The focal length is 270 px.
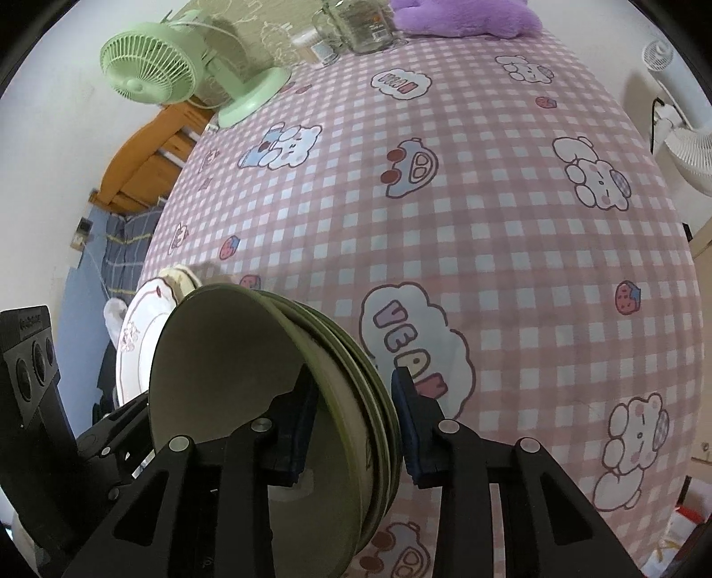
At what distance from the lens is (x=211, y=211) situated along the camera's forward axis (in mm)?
309

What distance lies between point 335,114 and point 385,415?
12.22 inches

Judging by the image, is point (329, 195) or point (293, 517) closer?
point (293, 517)

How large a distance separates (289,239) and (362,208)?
7.0 centimetres

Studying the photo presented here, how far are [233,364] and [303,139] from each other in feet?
0.85

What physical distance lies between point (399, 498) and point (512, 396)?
0.09 m

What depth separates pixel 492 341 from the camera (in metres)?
0.14

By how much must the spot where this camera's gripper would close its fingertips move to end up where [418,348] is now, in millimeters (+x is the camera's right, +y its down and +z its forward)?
(38, -10, 33)

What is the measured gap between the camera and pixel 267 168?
0.28 m

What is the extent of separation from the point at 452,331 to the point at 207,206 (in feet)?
1.11

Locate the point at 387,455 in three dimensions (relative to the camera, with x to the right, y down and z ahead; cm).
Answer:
(1.0, 4.7, 7.6)

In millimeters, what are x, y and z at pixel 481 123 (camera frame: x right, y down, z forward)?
(112, -160, 183)

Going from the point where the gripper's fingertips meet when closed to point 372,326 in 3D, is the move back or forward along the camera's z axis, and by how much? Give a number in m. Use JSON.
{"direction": "forward", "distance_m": 0.049}

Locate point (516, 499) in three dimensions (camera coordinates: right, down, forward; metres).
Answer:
(0.045, 0.054, 0.051)

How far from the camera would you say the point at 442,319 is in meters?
0.16

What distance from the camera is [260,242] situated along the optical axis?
0.25m

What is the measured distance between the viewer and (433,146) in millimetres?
196

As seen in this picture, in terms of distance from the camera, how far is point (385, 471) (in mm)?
74

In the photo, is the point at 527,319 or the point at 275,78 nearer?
the point at 527,319

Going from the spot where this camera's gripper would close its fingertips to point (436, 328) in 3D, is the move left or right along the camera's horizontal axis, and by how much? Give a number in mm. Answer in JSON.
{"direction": "right", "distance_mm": 49}

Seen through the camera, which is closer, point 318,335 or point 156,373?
point 318,335

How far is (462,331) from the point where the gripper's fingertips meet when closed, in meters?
0.07

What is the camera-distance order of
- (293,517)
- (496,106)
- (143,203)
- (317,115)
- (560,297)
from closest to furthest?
(293,517), (560,297), (496,106), (317,115), (143,203)

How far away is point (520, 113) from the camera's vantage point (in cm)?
16.9

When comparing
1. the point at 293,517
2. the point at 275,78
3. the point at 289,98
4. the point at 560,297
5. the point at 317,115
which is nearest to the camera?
the point at 293,517

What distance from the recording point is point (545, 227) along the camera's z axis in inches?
5.67

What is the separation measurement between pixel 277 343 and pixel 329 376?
5.9cm
